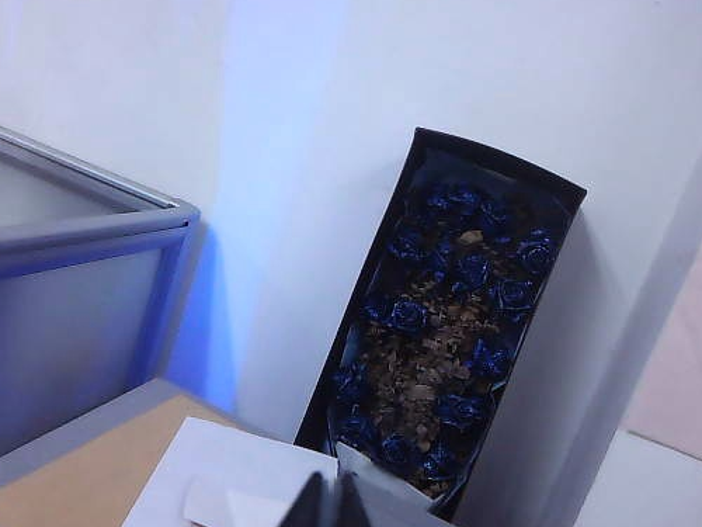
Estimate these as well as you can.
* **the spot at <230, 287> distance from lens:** 98.3 cm
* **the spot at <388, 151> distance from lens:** 87.5 cm
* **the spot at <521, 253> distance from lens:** 75.1 cm
